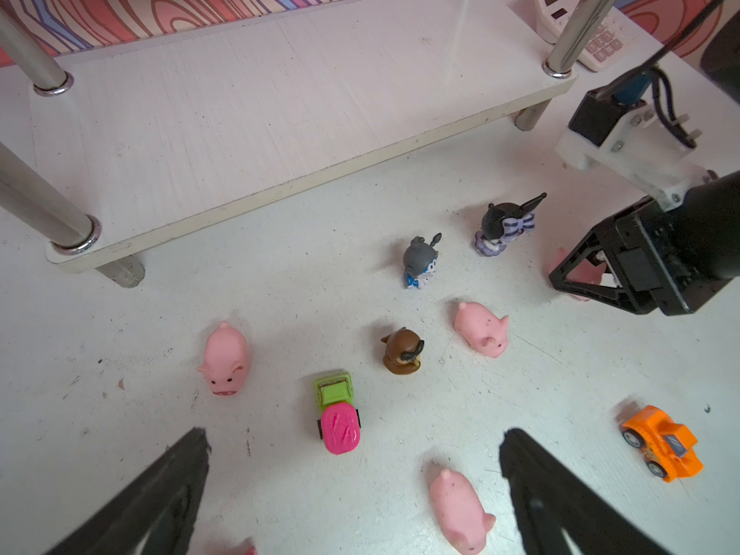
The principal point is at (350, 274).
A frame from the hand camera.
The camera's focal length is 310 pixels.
From the gripper's fingertips, what is the position of the pink pig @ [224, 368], in millimetres? Axes: x right, y down, z forward.
(-95, 16, 131)

